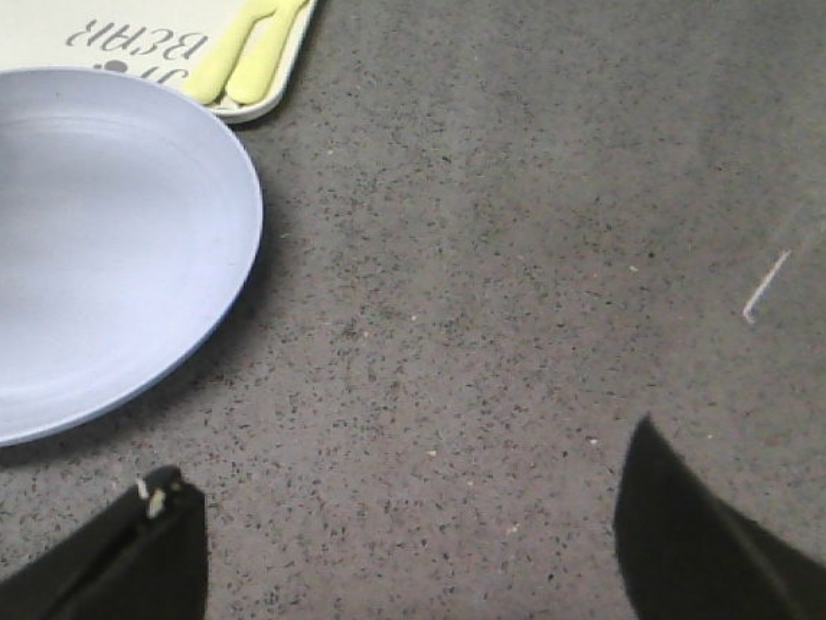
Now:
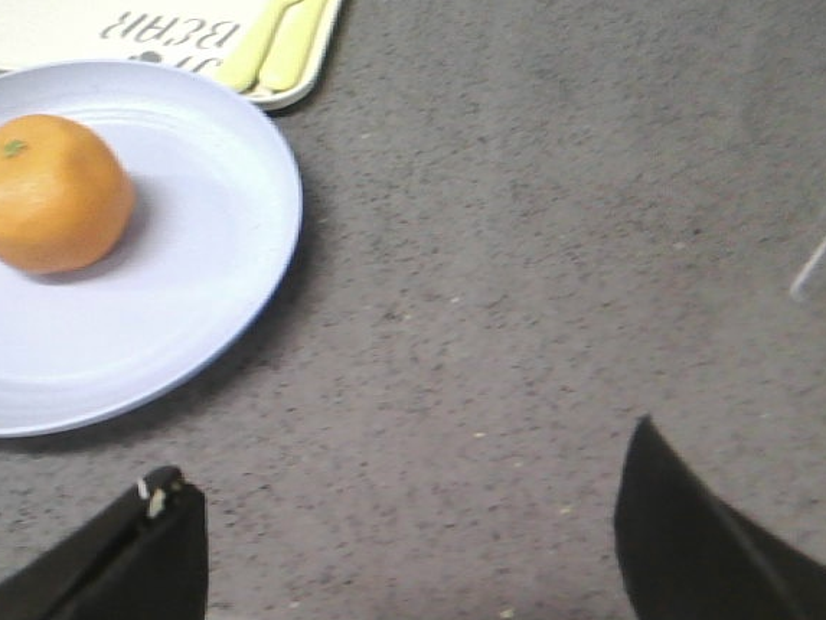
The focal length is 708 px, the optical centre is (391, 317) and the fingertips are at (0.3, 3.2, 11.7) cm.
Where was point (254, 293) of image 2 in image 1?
[211, 308]
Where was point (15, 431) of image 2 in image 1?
out of view
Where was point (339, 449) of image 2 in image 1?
[291, 466]
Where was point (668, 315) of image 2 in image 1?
[620, 336]
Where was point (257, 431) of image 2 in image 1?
[208, 448]
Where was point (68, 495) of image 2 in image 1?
[9, 512]
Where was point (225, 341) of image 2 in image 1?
[180, 355]
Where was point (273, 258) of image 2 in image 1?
[231, 272]
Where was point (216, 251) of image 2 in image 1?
[174, 264]
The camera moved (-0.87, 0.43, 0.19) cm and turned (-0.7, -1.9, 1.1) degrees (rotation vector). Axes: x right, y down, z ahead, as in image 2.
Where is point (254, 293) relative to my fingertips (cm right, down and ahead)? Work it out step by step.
Match in image 1: (211, 308)
Lens distortion: small
Without the rotation = (211, 308) rotated by (0.7, 1.9, -1.1) degrees = (236, 303)
Disparity in x = 236 − 254 = -18 px
Pixels from centre = 236 − 391 = -155 px
Depth = (focal length × move right − pixels from centre × move ahead) / disparity = (708 × (-0.87) − (-155) × 0.19) / (-18) = (-615.96 − (-29.45)) / (-18) = -586.51 / (-18) = 32.6 cm
Right of the camera = (x − centre x) × depth / focal length = (254 − 391) × 32.6 / 708 = -6.3 cm
Down from the camera = (y − centre y) × depth / focal length = (293 − 317) × 32.6 / 708 = -1.1 cm
From the fingertips = (right, down, depth) − fingertips = (-6.3, -1.1, 32.6) − (0.3, 3.2, 11.7) = (-6.6, -4.3, 20.9) cm
Between the fingers? no
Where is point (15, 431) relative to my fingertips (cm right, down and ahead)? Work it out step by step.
Match in image 1: out of view, so can't triangulate
Depth by eye ≈ 27.6 cm
Right of the camera ≈ -14.5 cm
Down from the camera ≈ 4.4 cm
From the fingertips = (right, down, depth) − fingertips = (-14.5, 4.4, 27.6) − (0.3, 3.2, 11.7) = (-14.8, 1.2, 15.9) cm
Between the fingers? no
